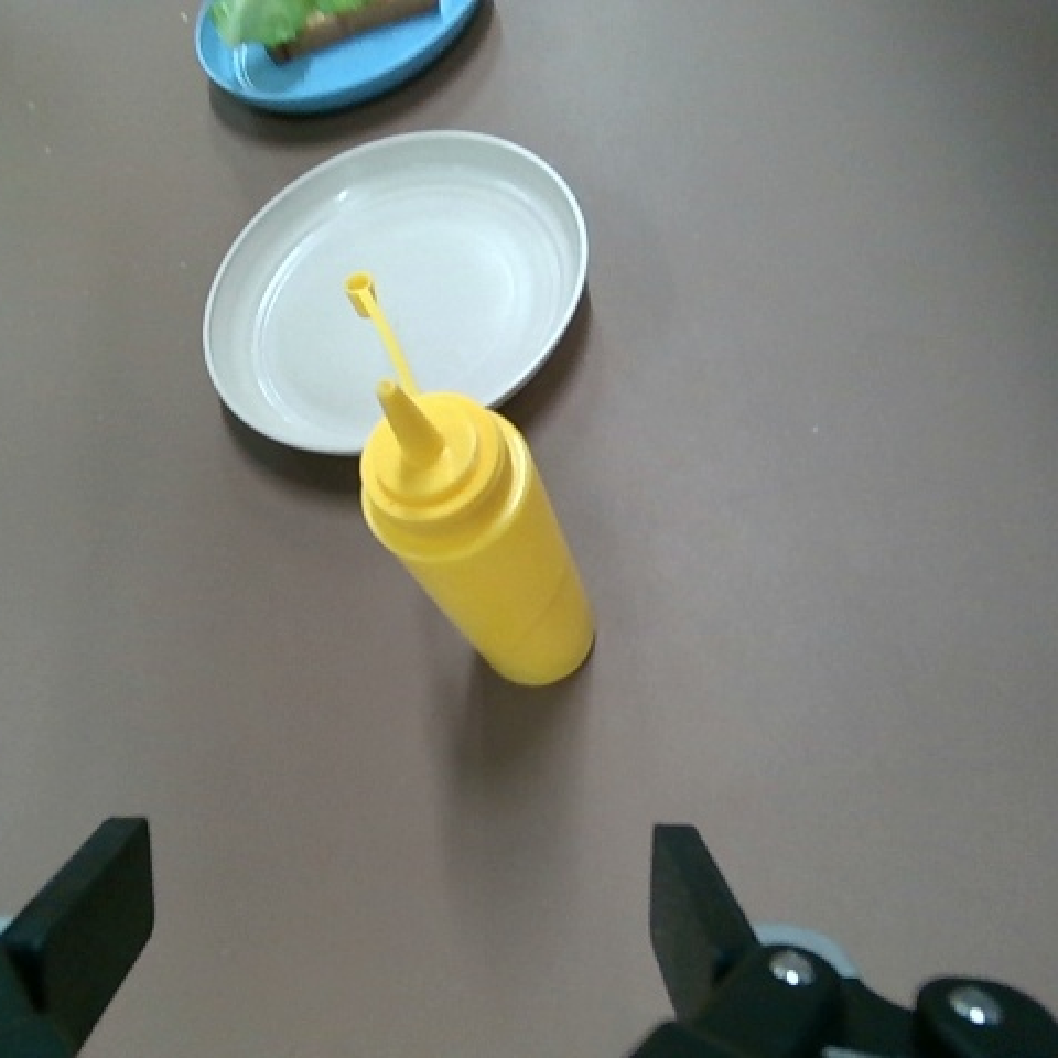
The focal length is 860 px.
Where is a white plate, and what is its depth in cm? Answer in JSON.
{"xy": [468, 232], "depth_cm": 44.4}
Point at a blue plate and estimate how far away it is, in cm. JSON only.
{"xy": [360, 67], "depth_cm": 53.3}
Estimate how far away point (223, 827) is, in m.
0.35
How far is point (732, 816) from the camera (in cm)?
30.1
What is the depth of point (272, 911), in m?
0.33
